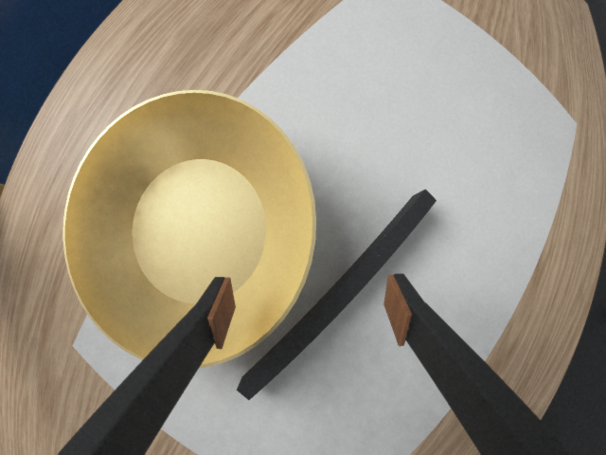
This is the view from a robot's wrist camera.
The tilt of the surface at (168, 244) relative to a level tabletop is 0°.
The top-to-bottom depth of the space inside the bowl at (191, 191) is 1.4 inches.
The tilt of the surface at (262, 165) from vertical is 37°.
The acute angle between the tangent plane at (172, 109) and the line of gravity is 24°.
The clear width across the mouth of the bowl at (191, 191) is 4.8 inches.
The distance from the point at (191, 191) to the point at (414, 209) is 4.6 inches.
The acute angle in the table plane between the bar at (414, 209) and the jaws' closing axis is 46°.
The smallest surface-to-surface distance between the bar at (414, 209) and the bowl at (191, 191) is 0.8 inches.
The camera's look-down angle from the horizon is 84°.
